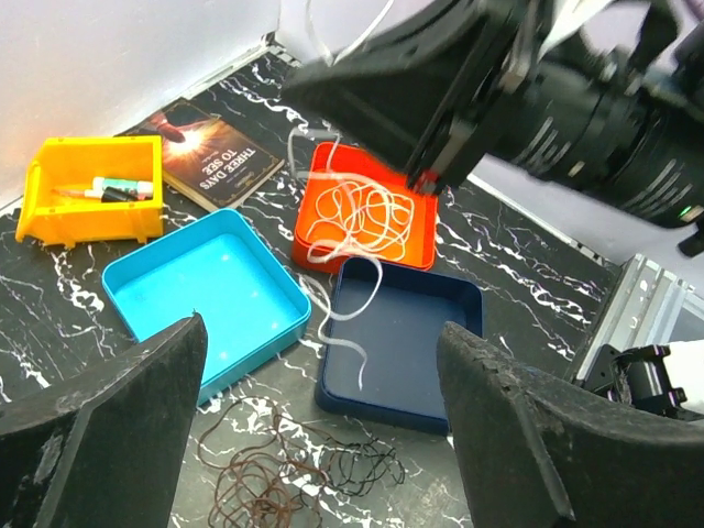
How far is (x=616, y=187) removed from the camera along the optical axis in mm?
218

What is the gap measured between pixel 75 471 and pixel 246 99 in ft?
2.617

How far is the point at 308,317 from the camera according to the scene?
0.549m

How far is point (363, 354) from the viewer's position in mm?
592

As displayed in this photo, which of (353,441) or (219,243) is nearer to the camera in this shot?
(353,441)

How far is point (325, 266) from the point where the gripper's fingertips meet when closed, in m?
0.488

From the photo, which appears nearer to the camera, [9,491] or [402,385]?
[9,491]

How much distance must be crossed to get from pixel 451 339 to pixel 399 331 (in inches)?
19.34

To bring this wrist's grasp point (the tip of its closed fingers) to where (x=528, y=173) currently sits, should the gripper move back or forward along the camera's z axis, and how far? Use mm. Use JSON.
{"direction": "forward", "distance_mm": 78}

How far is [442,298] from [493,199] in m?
0.225

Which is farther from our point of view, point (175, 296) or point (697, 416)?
point (175, 296)

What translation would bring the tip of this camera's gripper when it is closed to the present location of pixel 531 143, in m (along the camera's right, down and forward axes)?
(0.088, -0.071, 0.060)

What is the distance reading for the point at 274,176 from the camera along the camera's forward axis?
71.8 cm

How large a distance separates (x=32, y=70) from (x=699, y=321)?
0.975 meters

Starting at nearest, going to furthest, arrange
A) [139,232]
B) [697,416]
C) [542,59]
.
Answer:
[542,59] < [697,416] < [139,232]

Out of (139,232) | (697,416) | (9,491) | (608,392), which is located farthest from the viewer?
(139,232)

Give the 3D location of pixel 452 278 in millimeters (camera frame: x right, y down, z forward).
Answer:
(127, 19, 614)

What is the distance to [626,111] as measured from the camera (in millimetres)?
202

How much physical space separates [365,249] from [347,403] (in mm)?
232

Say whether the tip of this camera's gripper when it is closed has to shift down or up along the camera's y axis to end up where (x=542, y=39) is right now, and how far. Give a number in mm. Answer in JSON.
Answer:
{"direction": "up", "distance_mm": 100}

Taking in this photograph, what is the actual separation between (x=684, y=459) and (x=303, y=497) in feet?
1.669

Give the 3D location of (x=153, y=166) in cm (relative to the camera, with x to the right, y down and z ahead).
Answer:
(-27.2, -13.3, 63.6)

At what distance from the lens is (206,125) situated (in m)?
0.736

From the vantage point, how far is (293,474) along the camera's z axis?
1.661 feet

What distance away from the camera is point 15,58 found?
52.9 centimetres

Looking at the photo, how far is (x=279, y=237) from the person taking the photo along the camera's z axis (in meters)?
0.663

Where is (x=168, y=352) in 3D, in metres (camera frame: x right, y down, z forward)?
(-0.045, 0.022, 0.114)
